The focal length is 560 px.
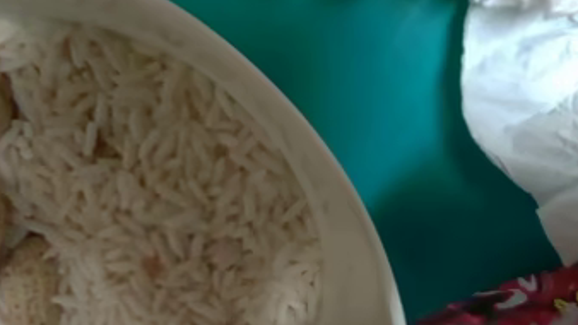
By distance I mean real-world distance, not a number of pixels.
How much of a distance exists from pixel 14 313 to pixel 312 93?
0.070m

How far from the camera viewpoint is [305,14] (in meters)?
0.105

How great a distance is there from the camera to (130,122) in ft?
0.326

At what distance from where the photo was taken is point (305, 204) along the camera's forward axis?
10.2cm

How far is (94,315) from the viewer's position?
0.353 feet

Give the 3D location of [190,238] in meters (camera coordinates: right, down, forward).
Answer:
(-0.018, 0.014, 0.103)

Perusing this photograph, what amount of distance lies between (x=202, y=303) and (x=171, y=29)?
0.165ft

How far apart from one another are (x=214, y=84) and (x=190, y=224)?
0.085 ft

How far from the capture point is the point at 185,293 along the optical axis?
0.348ft

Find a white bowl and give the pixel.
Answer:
[363, 313]

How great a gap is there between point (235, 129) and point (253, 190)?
0.012 metres

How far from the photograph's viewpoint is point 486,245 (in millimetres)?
114

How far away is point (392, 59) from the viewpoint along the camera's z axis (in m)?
0.107

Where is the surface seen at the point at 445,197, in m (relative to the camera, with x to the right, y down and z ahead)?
(0.032, 0.007, 0.112)

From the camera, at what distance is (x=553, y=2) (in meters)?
0.080
